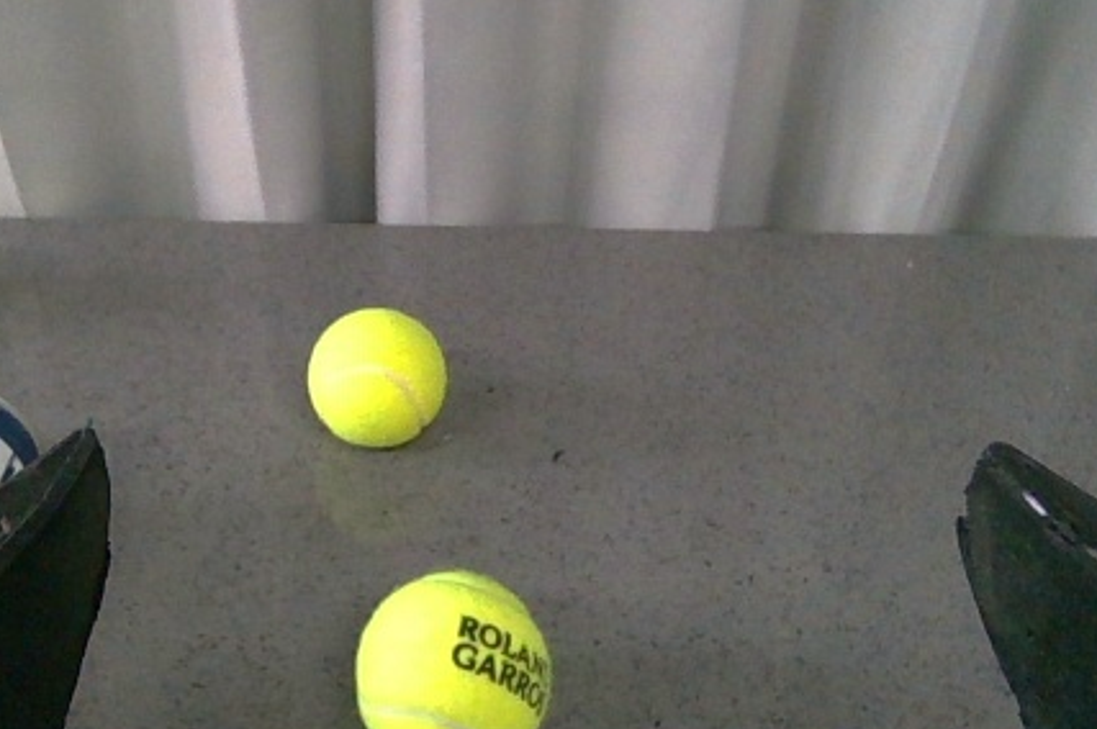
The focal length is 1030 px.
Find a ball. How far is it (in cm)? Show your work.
Pixel: (453, 673)
Endpoints: (358, 676), (551, 676)
Span in the image = 551 − 358 = 193 px
Actual span ≈ 6.6 cm
Depth = focal length × actual span ÷ span in the image = 1030 × 6.6 ÷ 193 = 35.2 cm
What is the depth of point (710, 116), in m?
0.67
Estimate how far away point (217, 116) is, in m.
0.68
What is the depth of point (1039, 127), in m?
0.72
